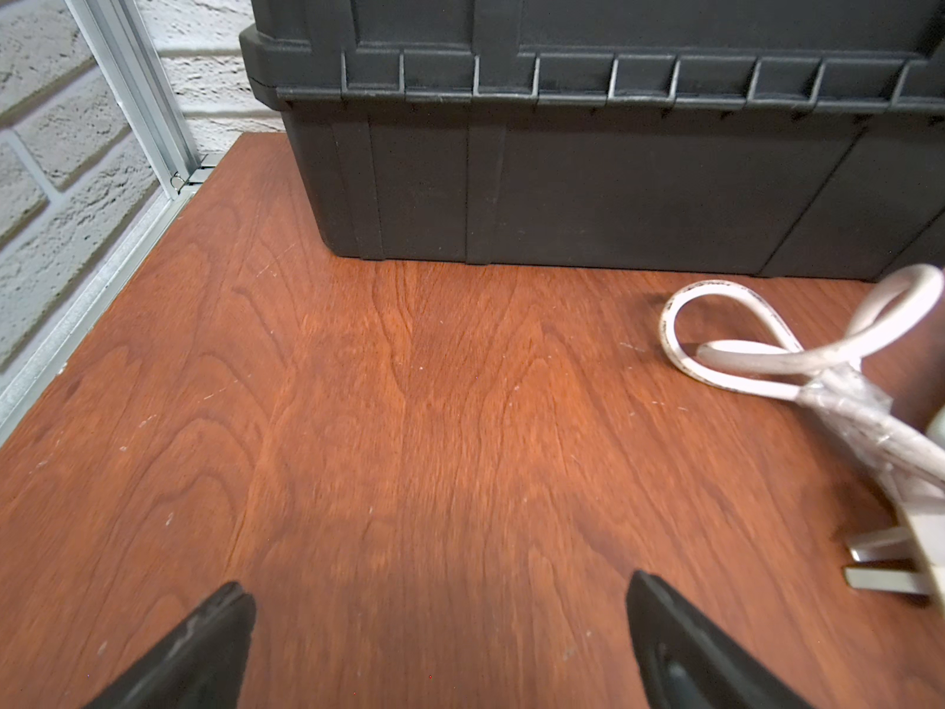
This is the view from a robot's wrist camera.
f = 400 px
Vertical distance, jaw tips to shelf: 60mm
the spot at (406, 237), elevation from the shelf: 22mm
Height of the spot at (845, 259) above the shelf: 18mm
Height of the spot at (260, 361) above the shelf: 0mm
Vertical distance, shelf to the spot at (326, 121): 88mm
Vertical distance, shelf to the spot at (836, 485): 0mm
